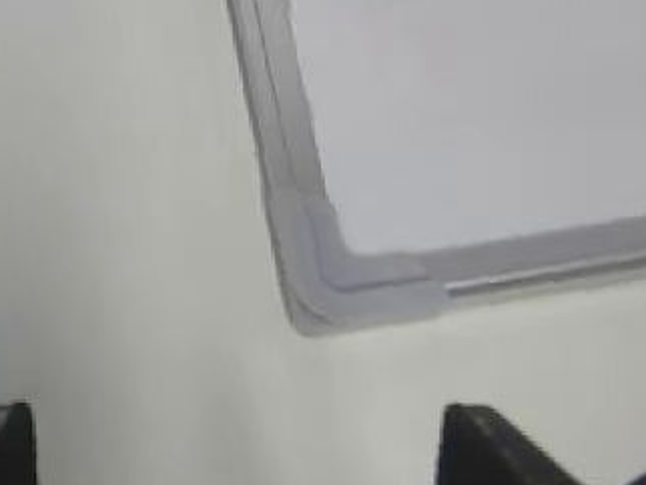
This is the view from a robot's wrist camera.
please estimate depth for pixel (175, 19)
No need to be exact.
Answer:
Around 345 mm
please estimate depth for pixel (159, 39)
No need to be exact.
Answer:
Around 343 mm
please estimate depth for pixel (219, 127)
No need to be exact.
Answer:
Around 335 mm
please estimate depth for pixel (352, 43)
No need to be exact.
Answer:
Around 343 mm
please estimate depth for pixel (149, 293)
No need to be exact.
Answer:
Around 316 mm
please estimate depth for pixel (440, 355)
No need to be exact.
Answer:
Around 320 mm
